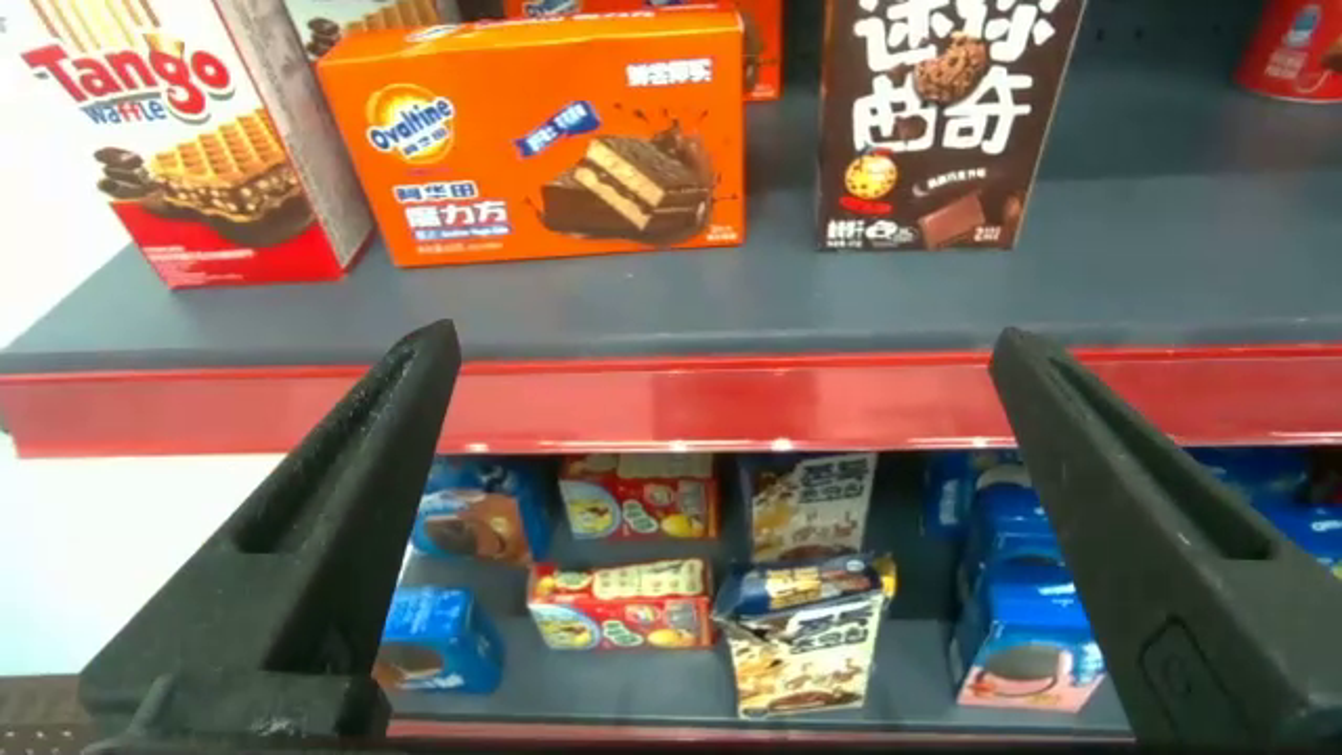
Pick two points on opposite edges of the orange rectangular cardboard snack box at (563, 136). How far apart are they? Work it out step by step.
Physical size: about 17.5 cm
Edge pixels: (348, 151), (745, 124)
Size in the image = sqrt((745 - 348)^2 + (151 - 124)^2) = 398 px
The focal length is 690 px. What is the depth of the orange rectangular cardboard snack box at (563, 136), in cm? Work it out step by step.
Depth = focal length * physical size / size in the image = 690 * 17.5 / 398 = 30.3 cm
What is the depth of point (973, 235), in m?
0.314
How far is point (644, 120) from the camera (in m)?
0.291
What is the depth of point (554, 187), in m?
0.314
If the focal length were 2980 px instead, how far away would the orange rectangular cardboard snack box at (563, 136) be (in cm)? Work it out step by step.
Depth = focal length * physical size / size in the image = 2980 * 17.5 / 398 = 131.0 cm
